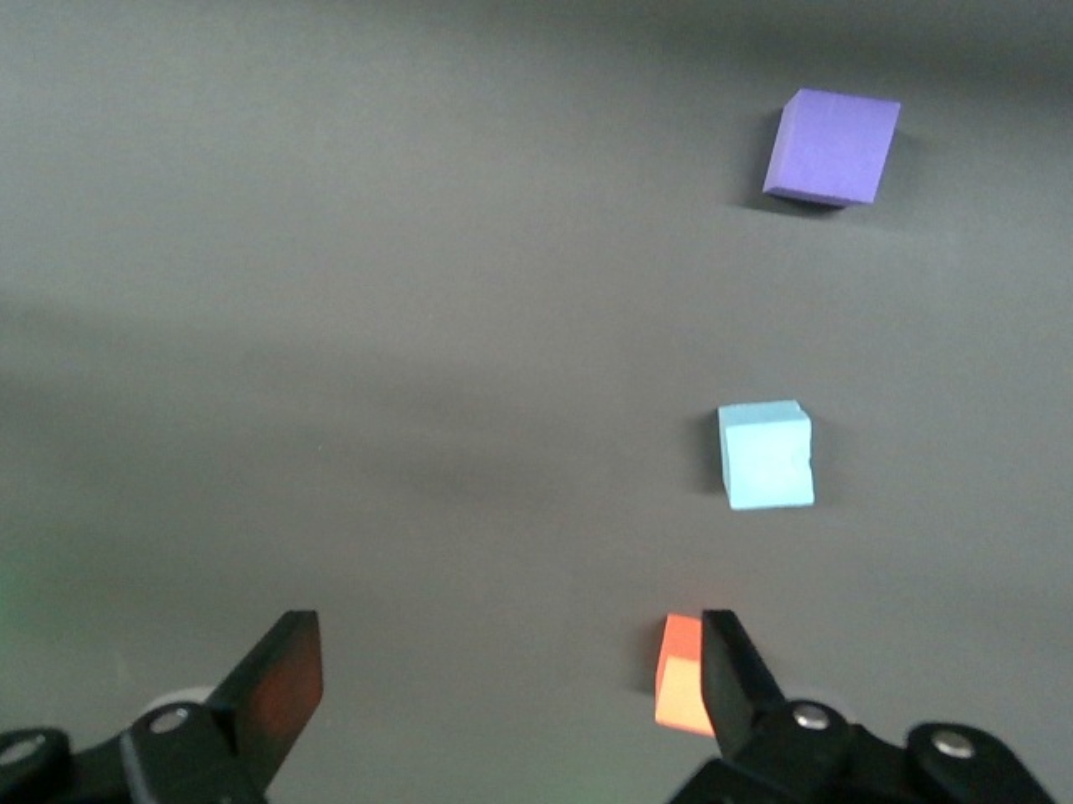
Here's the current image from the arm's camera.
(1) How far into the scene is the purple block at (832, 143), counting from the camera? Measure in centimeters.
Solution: 40.7 centimeters
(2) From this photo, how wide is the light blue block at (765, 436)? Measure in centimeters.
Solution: 6.0 centimeters
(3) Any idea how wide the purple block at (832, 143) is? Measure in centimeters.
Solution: 6.7 centimeters
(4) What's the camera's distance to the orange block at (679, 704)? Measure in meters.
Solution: 0.510 meters
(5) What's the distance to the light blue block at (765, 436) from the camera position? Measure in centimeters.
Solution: 45.5 centimeters
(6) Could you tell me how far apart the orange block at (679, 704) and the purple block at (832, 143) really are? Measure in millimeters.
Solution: 422 millimeters
